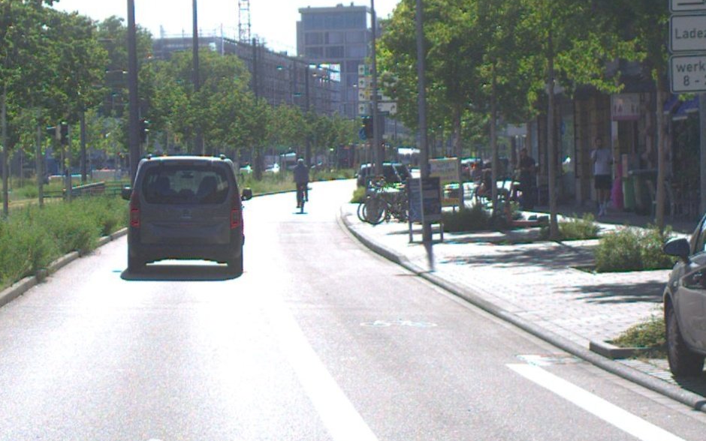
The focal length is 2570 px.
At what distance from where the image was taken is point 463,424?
1578 centimetres

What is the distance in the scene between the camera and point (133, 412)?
1632cm

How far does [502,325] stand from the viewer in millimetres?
25997

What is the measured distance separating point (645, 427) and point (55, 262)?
67.9 ft

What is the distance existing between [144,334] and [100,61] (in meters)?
33.7

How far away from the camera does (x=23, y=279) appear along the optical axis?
3235 centimetres

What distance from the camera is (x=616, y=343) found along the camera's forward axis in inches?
885

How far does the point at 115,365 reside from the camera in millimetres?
19978

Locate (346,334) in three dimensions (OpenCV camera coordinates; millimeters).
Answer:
(-61, 1071, 24334)

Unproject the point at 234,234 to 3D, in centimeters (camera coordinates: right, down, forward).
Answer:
(-178, 21, 3864)

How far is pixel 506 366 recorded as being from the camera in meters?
20.7

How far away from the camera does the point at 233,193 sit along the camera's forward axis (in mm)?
38652

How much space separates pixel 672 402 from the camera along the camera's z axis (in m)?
17.6

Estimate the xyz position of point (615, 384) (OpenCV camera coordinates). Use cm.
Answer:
(192, 119, 1899)

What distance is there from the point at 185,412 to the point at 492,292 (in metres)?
15.5
